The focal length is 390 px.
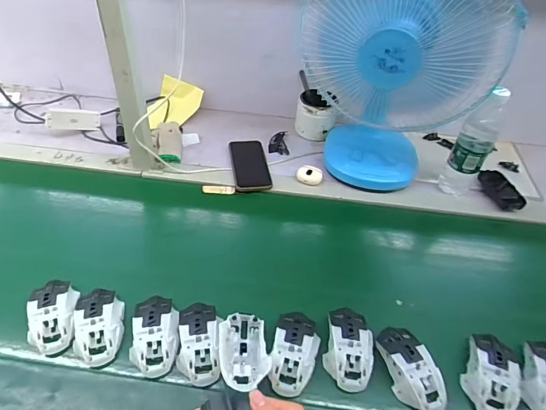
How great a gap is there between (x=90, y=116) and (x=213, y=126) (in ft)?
0.947

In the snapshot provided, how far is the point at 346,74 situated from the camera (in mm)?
681

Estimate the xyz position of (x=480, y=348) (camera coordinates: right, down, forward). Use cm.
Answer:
(29.4, 20.3, 57.3)

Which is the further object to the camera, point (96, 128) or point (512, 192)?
point (96, 128)

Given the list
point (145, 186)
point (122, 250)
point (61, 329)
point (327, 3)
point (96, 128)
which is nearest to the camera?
point (61, 329)

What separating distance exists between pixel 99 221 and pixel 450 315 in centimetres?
102.9

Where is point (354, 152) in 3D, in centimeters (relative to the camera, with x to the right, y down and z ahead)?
(16.8, -11.0, 81.5)

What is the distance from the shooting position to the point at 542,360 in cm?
56.7

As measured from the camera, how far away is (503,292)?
3.393ft

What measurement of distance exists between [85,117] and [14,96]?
0.916ft

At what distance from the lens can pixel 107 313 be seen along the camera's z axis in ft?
1.820

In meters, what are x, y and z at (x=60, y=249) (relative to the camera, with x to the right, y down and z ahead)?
(-0.402, 0.084, 0.725)

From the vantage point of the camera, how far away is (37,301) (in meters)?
0.553

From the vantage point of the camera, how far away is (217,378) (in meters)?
0.527

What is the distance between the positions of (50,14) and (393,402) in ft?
3.488

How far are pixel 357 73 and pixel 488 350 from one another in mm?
464

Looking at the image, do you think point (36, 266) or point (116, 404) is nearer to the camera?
point (116, 404)

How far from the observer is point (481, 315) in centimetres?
113.0

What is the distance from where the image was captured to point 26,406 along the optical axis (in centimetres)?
48.3

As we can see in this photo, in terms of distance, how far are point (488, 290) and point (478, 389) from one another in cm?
59.9

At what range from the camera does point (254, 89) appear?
3.202 feet

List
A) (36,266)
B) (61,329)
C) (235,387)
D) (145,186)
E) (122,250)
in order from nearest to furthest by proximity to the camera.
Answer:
(235,387), (61,329), (36,266), (122,250), (145,186)

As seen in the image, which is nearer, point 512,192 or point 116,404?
point 116,404
